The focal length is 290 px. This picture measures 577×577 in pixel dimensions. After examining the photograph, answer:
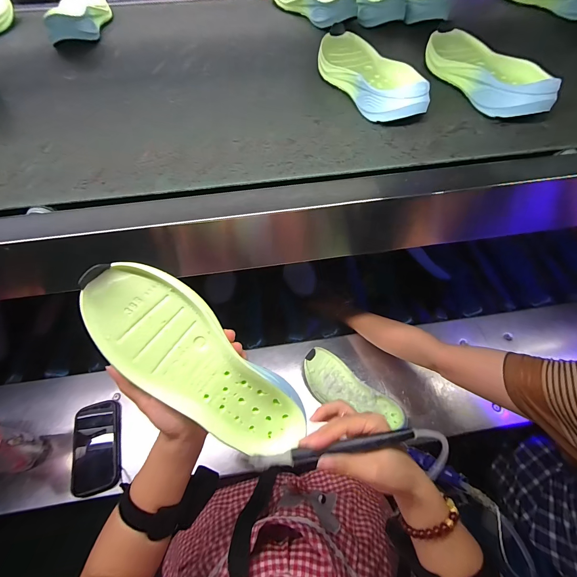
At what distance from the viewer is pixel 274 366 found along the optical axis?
0.664 metres

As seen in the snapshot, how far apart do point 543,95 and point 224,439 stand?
589 millimetres

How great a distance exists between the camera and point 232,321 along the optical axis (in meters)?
0.712

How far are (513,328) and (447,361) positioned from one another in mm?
324

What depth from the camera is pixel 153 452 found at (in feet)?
1.064

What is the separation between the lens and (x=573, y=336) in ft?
2.396

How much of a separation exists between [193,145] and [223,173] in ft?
0.254

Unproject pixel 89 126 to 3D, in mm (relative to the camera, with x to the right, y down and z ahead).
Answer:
(-279, -228, 414)

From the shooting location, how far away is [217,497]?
1.802 ft

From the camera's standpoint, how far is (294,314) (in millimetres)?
748

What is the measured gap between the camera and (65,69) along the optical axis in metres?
0.522

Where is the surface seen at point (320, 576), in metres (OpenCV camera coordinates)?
(0.041, 0.372, 0.381)

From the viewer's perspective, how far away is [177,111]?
44.7 cm

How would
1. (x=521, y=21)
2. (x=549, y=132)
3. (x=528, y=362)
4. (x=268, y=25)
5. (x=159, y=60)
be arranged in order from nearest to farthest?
(x=549, y=132) < (x=528, y=362) < (x=159, y=60) < (x=268, y=25) < (x=521, y=21)

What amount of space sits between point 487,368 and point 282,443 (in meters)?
0.357

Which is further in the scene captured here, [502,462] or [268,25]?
[502,462]

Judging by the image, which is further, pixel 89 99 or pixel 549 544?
pixel 549 544

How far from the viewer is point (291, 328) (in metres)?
0.744

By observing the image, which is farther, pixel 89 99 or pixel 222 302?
pixel 222 302

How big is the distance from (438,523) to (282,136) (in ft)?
1.579

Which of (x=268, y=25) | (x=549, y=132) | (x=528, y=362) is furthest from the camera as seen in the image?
(x=268, y=25)

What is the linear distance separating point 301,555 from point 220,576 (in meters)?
0.109

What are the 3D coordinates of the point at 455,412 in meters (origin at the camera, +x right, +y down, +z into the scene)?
(0.345, 0.257, 0.610)
